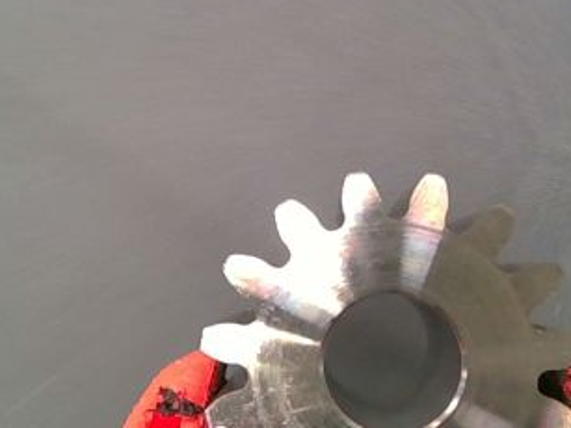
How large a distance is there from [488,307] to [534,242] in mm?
80

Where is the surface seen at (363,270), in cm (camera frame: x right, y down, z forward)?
(0.8, 0.6, 7.6)

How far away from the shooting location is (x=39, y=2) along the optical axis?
0.150 metres

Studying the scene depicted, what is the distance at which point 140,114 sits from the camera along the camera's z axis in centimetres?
15.0

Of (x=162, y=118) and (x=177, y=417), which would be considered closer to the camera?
(x=177, y=417)

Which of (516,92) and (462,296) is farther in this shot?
(516,92)

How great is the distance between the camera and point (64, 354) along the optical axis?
0.148 m

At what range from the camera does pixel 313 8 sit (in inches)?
5.93

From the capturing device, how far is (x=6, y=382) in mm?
148

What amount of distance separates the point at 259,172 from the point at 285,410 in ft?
0.260

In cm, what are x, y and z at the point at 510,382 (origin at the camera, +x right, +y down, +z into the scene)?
(2.4, 1.8, 7.5)

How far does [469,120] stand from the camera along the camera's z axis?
15.0cm

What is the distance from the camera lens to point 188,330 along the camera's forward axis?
0.488ft

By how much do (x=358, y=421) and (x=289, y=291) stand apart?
1.5 cm

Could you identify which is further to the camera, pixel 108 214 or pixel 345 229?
pixel 108 214

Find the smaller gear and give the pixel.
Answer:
(395, 367)

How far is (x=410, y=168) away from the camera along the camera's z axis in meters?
0.149

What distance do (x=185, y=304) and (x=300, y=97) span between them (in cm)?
4.9
